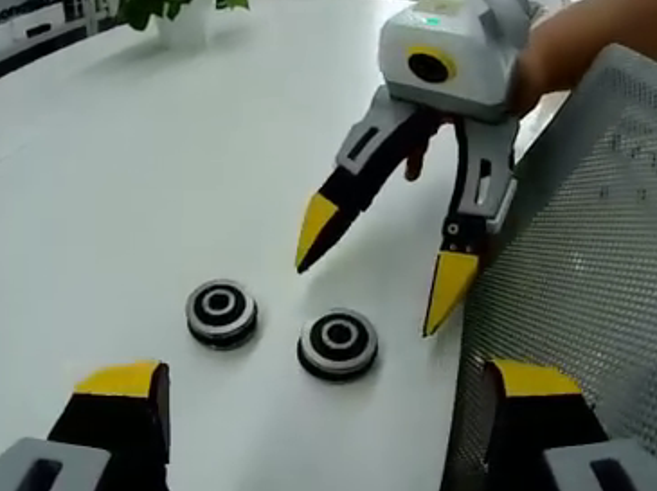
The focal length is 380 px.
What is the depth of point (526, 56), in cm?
23.9
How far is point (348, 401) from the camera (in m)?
0.180
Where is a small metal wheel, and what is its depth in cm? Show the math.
Position in the image: (341, 340)
Endpoints: (297, 345), (377, 345)
Size in pixels = 377 - 297 = 80 px
True size: about 4.2 cm
Distance from the camera = focal length * true size / size in pixels = 380 * 4.2 / 80 = 19.9 cm
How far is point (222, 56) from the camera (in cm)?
68.9
